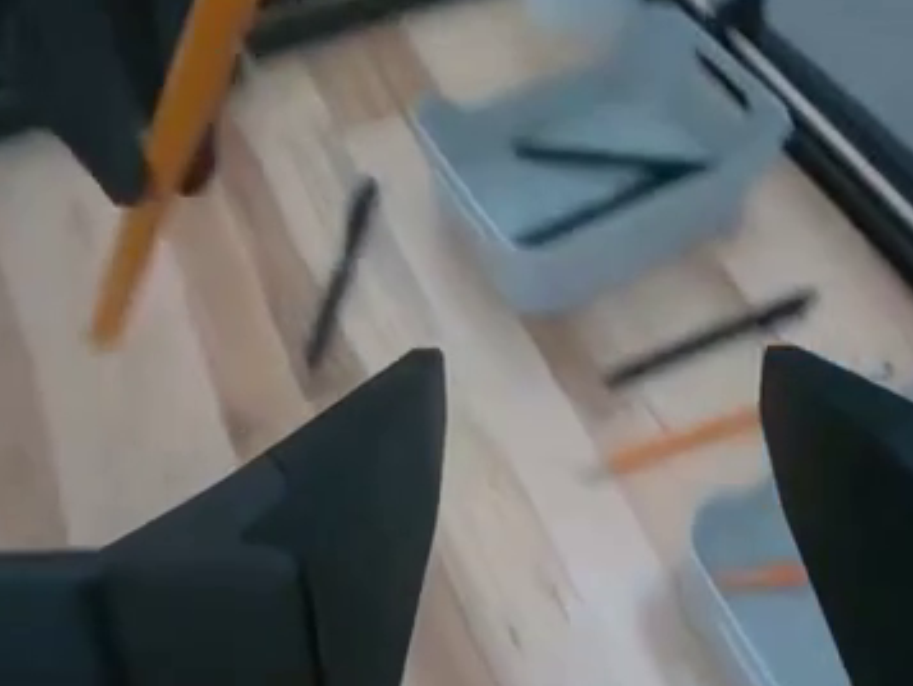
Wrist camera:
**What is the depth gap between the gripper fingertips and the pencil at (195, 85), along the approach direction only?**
Around 1.9 cm

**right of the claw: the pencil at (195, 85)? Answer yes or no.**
No

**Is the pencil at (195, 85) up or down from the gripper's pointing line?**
Up

